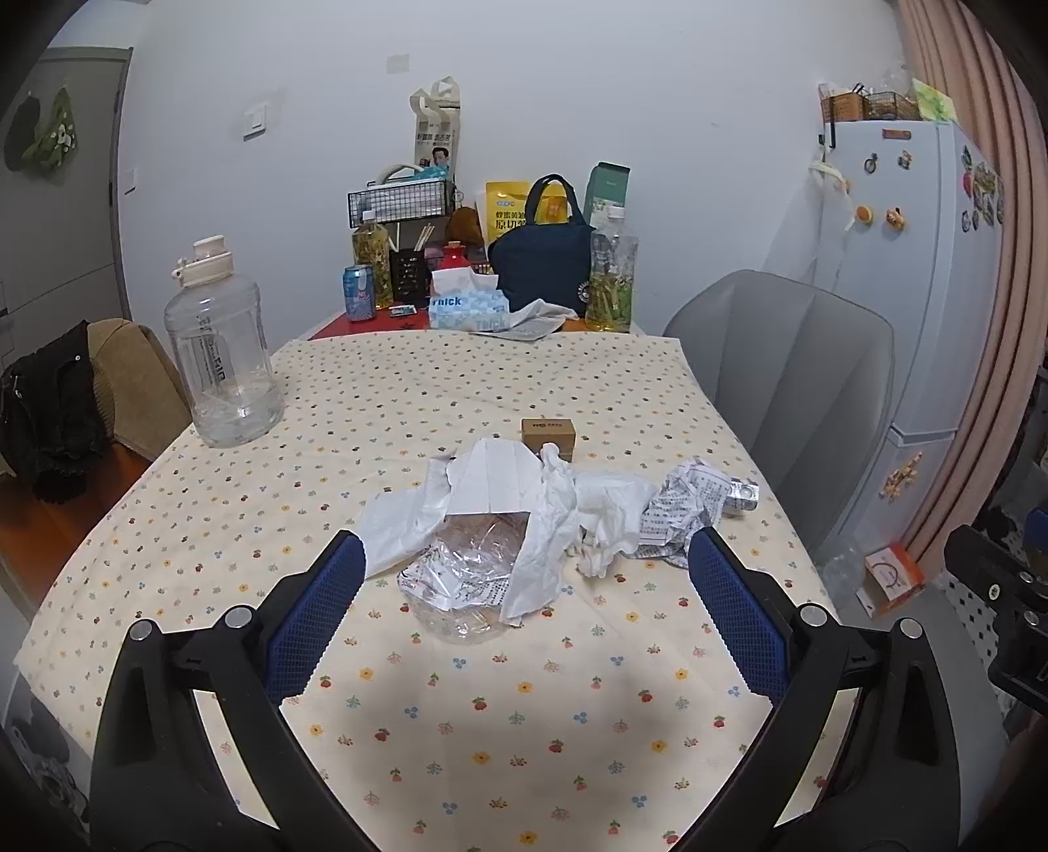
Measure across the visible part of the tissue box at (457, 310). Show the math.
True size ≈ 13.5 cm
Edge pixels: (429, 310), (509, 310)
Size in the image = 509 - 429 = 80 px
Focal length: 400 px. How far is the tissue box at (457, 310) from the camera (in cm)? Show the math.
Distance = focal length · true size / size in the image = 400 · 13.5 / 80 = 67.5 cm
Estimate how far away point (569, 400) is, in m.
0.47
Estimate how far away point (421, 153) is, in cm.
83.7
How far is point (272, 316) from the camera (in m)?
1.08
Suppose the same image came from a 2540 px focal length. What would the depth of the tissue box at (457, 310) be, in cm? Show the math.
Distance = focal length · true size / size in the image = 2540 · 13.5 / 80 = 428.6 cm
